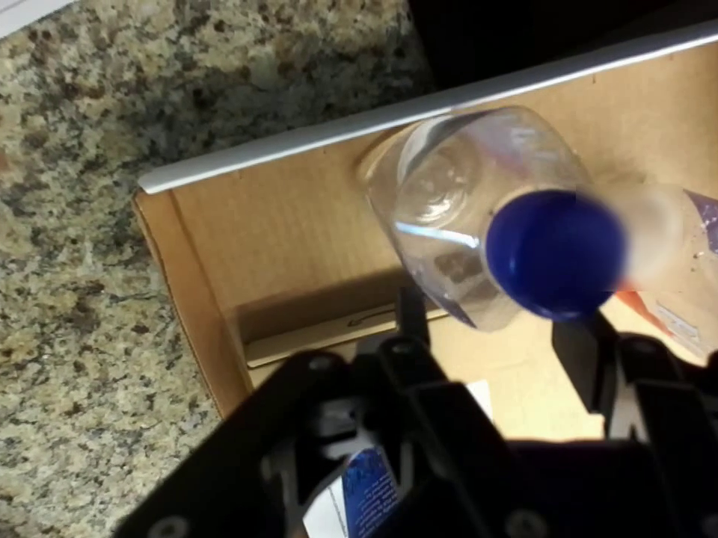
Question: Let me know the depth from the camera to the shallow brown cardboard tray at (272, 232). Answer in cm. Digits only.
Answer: 30.0

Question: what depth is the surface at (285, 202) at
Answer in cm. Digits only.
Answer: 29.5

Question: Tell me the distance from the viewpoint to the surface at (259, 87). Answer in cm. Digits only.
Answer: 27.9

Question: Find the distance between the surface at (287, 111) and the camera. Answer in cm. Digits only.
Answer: 28.4

